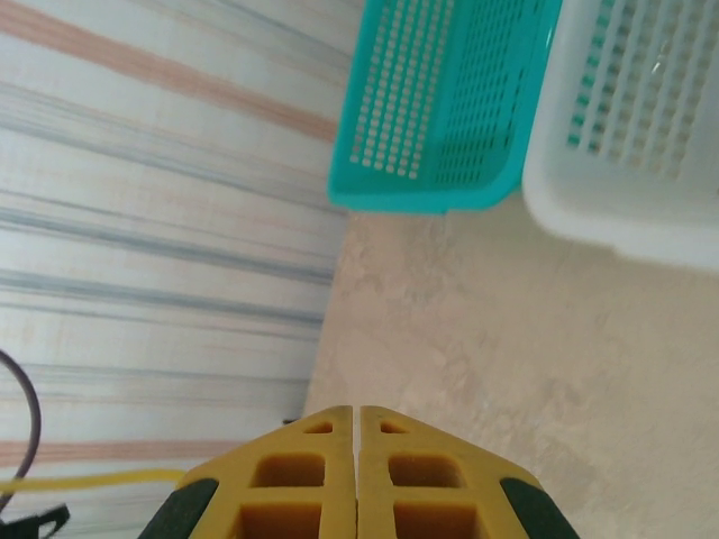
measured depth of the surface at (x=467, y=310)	40.6 centimeters
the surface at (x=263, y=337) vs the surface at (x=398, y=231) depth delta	16.7 centimeters
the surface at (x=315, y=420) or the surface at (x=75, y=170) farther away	The surface at (x=75, y=170)
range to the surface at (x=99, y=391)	60.2 centimeters
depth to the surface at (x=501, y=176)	25.3 centimeters
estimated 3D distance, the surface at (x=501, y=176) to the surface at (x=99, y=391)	60.1 centimeters
